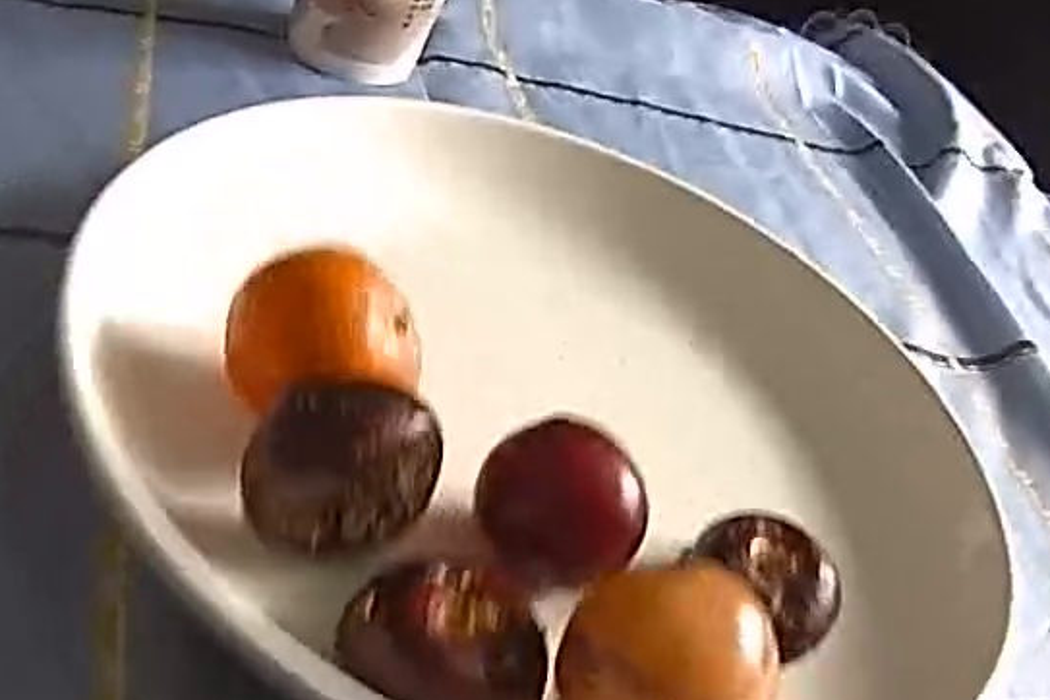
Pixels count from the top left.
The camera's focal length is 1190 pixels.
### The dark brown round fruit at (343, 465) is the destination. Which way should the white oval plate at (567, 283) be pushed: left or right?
left

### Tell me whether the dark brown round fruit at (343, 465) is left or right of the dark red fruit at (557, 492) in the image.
left

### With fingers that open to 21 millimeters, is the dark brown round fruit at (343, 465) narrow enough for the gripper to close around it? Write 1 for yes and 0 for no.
0

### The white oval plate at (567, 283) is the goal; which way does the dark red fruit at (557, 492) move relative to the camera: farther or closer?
farther

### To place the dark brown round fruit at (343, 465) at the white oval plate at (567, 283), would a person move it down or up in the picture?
up

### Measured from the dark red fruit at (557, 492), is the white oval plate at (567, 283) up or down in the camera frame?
up

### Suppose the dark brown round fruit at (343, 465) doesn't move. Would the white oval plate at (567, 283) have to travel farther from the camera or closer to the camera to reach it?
closer

